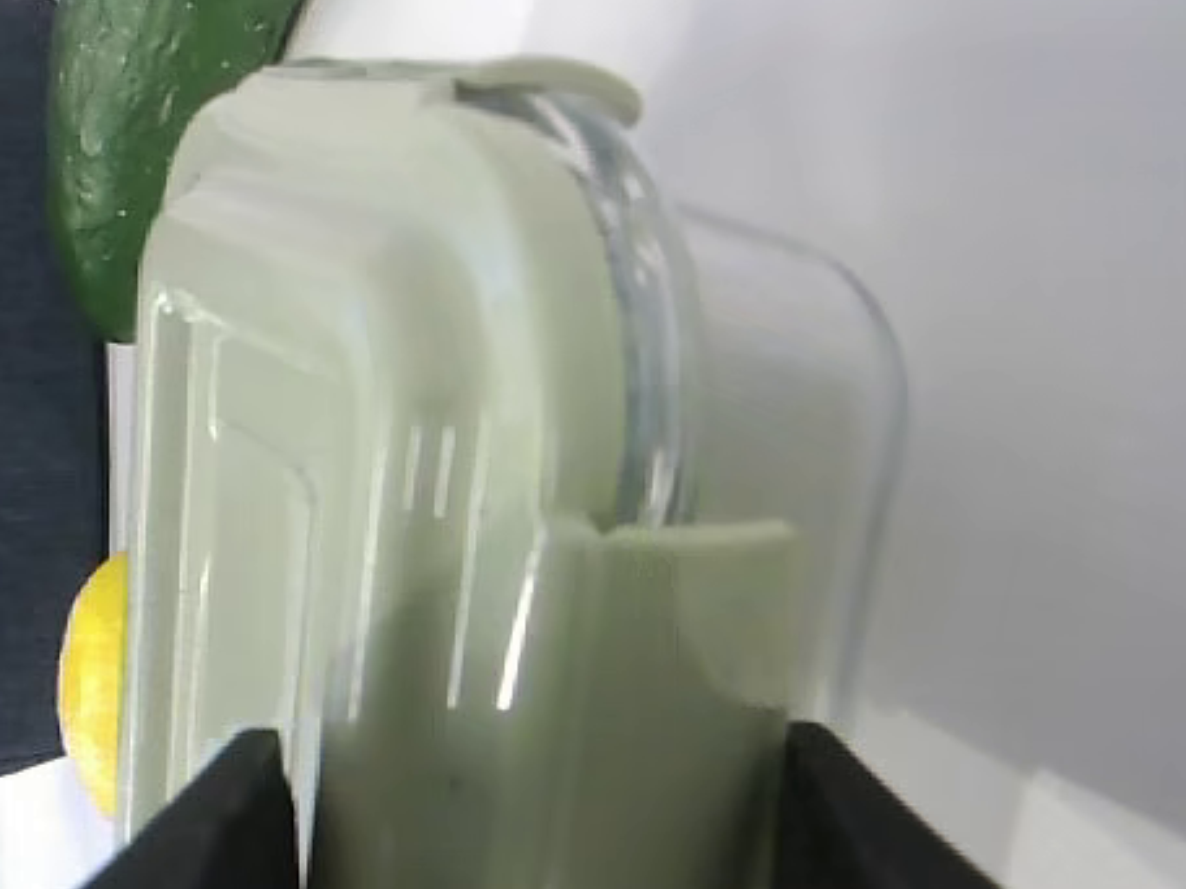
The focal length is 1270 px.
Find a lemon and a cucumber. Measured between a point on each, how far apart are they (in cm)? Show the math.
Lemon: pixel (92, 658), depth ≈ 25.6 cm
Cucumber: pixel (149, 40), depth ≈ 25.7 cm
Difference across the image ≈ 12.4 cm
Depth difference = 25.7 − 25.6 = 0.1 cm
Straight-line distance = √(difference across the image² + depth difference²) = √(12.4² + 0.1²) = 12.4 cm
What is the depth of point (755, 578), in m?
0.095
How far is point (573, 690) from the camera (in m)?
0.091
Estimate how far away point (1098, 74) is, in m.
0.111
